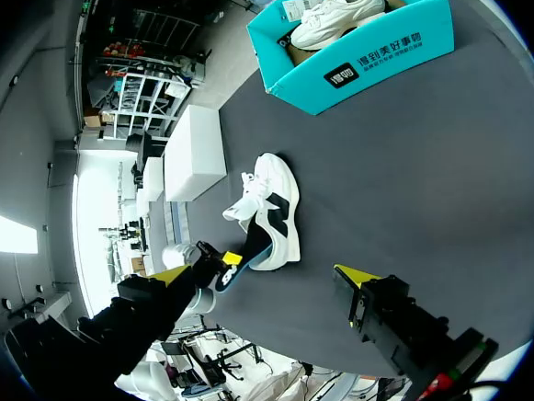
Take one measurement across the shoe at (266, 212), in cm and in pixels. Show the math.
Actual size: about 24.3 cm
Edges: (247, 174), (292, 261)
Apparent size = sqrt((292 - 247)^2 + (261 - 174)^2) = 98 px
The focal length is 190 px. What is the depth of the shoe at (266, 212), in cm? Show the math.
Distance = focal length * actual size / apparent size = 190 * 24.3 / 98 = 47.1 cm
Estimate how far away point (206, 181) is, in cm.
71.9
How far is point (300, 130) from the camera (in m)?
0.455
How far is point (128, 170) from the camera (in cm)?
380.3
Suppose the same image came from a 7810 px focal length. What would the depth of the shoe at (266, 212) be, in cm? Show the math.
Distance = focal length * actual size / apparent size = 7810 * 24.3 / 98 = 1936.6 cm
